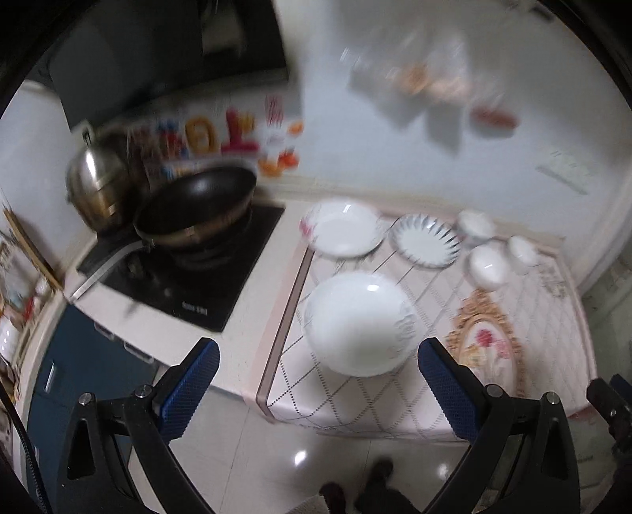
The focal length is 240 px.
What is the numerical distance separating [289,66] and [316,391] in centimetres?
67.4

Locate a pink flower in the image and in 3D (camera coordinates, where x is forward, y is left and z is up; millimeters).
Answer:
[306, 228], at (594, 29, 100)

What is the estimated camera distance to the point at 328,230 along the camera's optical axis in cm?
59.7

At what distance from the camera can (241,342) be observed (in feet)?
1.345

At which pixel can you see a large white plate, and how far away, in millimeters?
[358,322], 434 millimeters

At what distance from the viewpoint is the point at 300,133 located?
0.556 metres

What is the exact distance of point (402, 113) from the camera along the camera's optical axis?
456mm

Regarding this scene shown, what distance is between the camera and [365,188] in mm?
647

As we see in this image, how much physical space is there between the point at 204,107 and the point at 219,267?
46.5cm

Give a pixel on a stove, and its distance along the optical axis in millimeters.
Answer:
[190, 273], 506 millimeters

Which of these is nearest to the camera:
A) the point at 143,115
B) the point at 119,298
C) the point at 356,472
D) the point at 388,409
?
the point at 388,409

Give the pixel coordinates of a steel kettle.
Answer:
(95, 182)

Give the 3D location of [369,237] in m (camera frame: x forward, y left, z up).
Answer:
(0.578, -0.126, 0.076)

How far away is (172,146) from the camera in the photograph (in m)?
0.630

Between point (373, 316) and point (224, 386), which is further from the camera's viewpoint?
point (373, 316)

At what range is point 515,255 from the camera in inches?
19.27

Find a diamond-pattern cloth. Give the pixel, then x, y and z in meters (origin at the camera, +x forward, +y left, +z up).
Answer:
[356, 399], at (0.342, -0.061, -0.209)

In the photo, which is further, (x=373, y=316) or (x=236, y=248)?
(x=236, y=248)

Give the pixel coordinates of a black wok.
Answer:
(198,206)

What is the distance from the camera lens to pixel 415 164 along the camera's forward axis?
552mm

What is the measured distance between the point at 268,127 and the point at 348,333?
54.2 cm

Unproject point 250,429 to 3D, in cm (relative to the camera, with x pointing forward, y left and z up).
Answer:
(91.5, 31.6, -75.0)

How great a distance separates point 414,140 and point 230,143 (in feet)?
1.665
